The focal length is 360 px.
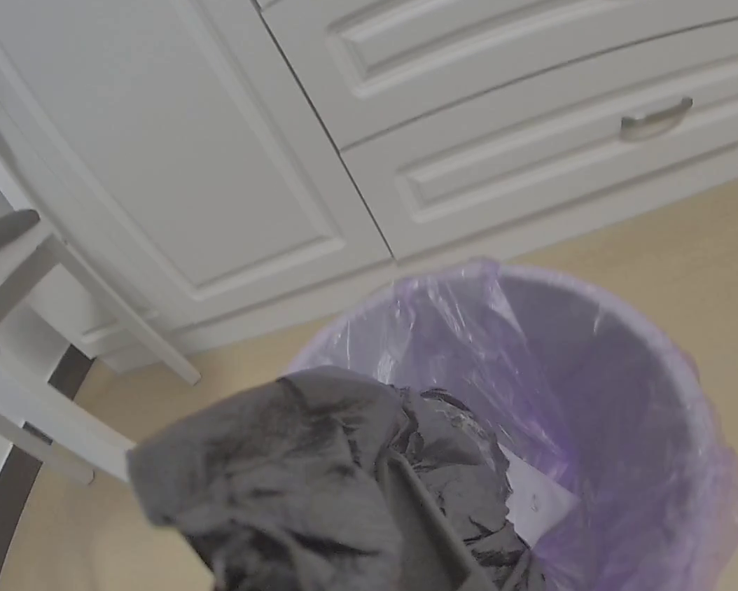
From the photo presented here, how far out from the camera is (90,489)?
22.14 inches

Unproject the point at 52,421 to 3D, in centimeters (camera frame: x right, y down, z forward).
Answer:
(-23.1, 9.8, 20.6)

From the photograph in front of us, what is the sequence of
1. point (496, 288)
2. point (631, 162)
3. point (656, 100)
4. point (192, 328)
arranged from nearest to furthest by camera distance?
point (496, 288) < point (656, 100) < point (631, 162) < point (192, 328)

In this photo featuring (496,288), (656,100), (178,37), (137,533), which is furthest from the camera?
(137,533)

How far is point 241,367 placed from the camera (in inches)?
24.92

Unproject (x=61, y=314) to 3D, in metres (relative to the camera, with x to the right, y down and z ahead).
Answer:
(-0.667, 0.053, 0.641)

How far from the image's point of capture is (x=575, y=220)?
1.581 ft

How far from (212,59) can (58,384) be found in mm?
998

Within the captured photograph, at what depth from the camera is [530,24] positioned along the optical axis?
30.1 cm

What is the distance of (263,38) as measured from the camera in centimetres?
31.8

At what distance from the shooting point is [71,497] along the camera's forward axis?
567 millimetres

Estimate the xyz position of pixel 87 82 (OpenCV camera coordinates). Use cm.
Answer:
(-35.1, -25.9, 33.0)

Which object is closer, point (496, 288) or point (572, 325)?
point (572, 325)

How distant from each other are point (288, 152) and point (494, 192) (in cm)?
26.8

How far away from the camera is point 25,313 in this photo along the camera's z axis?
0.77 m

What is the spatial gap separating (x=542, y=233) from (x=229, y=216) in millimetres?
450

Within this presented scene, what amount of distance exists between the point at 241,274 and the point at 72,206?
0.986 ft

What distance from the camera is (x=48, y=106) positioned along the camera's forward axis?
34.3cm

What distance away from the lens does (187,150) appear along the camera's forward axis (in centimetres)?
40.6

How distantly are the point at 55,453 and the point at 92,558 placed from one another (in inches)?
8.24

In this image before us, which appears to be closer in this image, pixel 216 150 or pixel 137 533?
pixel 216 150

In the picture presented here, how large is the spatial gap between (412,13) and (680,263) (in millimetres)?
450

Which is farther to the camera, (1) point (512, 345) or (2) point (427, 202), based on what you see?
(2) point (427, 202)
